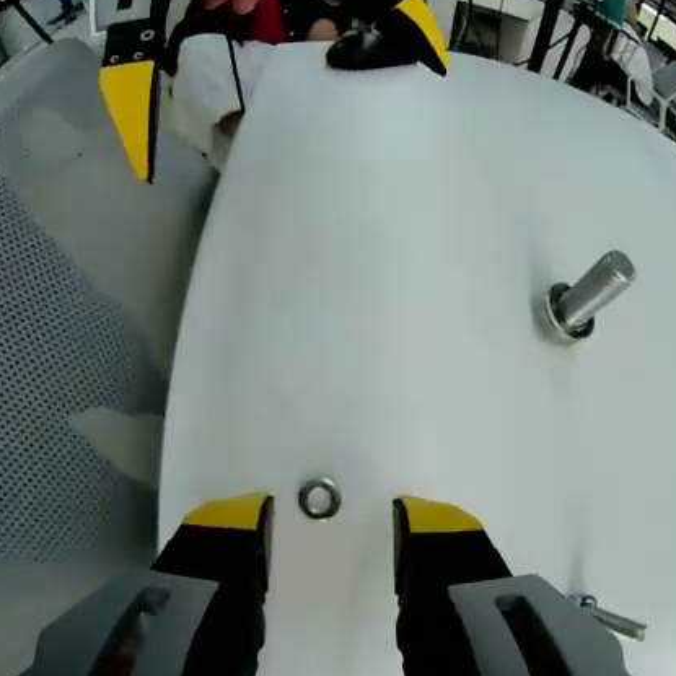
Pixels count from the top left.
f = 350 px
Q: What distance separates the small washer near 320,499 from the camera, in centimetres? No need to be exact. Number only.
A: 14
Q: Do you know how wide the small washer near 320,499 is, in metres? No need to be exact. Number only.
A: 0.02
